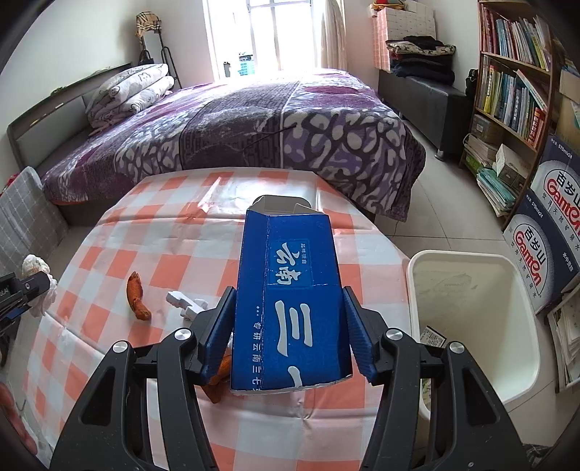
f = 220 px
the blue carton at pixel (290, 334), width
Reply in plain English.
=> Maybe 52 mm.
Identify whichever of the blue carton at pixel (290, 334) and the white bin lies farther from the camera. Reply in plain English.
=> The white bin is further away.
